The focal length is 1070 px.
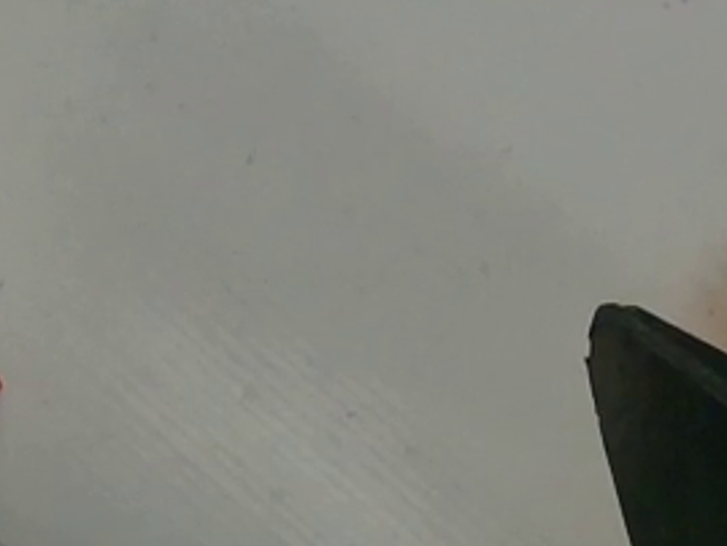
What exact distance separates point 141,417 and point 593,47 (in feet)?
0.68

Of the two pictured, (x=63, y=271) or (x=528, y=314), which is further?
(x=528, y=314)

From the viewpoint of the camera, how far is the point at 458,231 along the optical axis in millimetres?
363

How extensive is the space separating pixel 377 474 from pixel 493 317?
64mm

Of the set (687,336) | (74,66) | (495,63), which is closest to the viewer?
(687,336)

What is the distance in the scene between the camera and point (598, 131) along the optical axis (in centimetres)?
38.0

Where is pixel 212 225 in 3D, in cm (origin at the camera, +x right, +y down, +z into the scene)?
(-5.0, -1.6, 34.9)

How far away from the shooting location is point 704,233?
1.238 feet

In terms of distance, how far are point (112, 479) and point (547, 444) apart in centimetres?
13.8

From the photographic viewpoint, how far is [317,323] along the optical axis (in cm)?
34.8

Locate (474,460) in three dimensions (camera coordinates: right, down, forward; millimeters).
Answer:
(35, 59, 346)

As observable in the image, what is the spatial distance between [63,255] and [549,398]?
0.16m

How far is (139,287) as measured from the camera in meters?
0.34

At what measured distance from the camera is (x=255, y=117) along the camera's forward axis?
0.36 m

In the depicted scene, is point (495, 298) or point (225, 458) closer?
point (225, 458)

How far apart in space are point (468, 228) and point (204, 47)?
0.362ft

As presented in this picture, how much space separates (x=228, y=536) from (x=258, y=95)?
0.474ft

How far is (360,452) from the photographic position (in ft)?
1.12

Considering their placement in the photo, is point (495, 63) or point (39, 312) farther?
point (495, 63)

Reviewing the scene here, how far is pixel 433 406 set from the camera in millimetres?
348

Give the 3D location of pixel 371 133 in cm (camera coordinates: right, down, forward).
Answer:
(0.3, -4.8, 36.6)

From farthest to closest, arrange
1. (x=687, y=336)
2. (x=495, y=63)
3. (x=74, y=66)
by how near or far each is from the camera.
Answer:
(x=495, y=63) → (x=74, y=66) → (x=687, y=336)

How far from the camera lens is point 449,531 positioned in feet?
1.12
